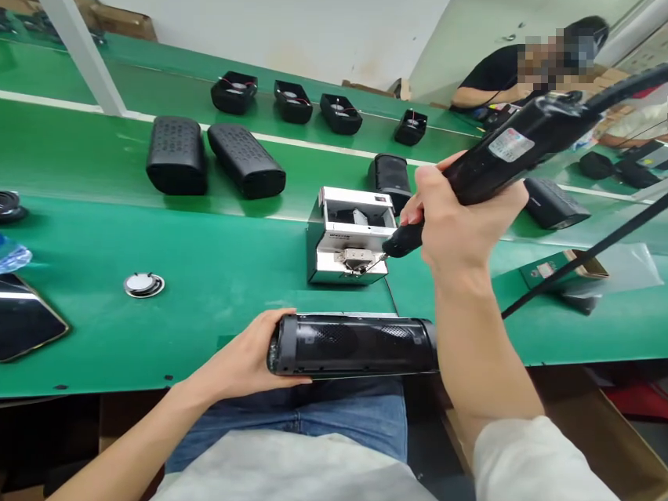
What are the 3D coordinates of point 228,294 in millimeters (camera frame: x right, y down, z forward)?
(-176, 99, 403)

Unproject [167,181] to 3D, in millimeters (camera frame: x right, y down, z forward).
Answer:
(-321, -176, 476)

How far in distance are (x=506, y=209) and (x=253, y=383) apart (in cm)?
35.5

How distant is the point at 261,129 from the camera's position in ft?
3.050

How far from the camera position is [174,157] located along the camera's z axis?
1.532 feet

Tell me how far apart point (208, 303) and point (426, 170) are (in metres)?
0.385

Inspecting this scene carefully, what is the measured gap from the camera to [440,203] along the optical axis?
187 mm

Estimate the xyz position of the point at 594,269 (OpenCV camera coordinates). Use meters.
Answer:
(0.549, 0.054, 0.530)

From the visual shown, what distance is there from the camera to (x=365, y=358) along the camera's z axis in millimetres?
312

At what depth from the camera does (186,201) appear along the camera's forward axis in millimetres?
529

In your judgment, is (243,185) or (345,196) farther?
(243,185)

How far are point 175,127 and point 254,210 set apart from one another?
0.262m

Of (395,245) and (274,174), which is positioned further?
(274,174)

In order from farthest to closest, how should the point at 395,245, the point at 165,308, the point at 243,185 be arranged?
the point at 243,185 > the point at 165,308 > the point at 395,245

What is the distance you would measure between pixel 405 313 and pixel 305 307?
19.3 centimetres

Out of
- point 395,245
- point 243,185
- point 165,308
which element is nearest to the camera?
point 395,245

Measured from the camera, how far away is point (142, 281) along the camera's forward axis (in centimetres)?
36.4

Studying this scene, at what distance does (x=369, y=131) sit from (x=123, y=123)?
30.39 inches

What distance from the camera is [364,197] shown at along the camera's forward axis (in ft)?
1.419

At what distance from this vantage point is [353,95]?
1.171 meters

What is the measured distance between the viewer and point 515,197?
0.625 ft

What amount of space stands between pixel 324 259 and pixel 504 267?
51.3cm
